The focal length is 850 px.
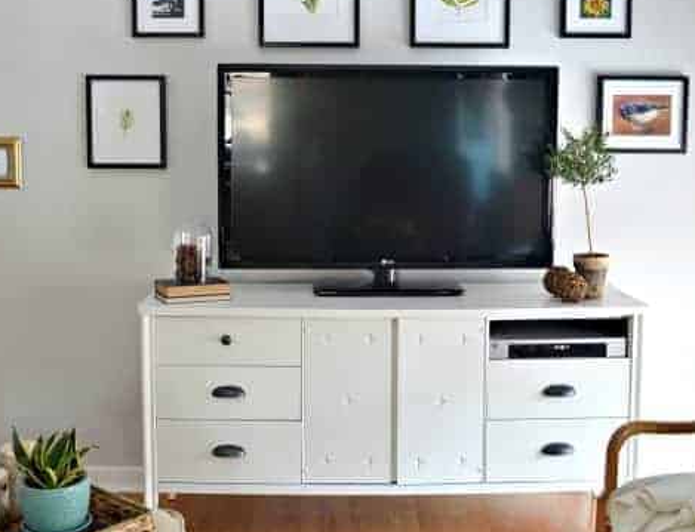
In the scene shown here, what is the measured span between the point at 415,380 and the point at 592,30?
1.48m

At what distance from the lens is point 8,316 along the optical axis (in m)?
3.26

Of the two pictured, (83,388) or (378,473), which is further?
(83,388)

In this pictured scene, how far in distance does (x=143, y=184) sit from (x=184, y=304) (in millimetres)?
672

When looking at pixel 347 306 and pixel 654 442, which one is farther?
pixel 654 442

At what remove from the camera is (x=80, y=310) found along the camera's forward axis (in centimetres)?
325

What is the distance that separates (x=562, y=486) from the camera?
2805 millimetres

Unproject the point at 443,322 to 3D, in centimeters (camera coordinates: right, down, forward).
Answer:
(31, 18, 272)

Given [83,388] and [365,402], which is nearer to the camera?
[365,402]

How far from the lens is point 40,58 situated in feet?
10.3

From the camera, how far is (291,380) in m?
2.75

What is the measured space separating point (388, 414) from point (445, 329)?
329mm

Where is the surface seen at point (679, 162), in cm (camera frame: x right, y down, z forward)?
(127, -40, 320)

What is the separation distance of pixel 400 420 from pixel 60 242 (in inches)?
57.8

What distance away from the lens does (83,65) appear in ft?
10.3

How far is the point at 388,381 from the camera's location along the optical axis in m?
2.75

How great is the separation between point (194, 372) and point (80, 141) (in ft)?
3.46

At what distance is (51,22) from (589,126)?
80.8 inches

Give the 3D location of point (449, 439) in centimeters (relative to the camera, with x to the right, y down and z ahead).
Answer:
(33, 56, 276)

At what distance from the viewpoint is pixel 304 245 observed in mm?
2965

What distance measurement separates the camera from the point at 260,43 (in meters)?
3.13
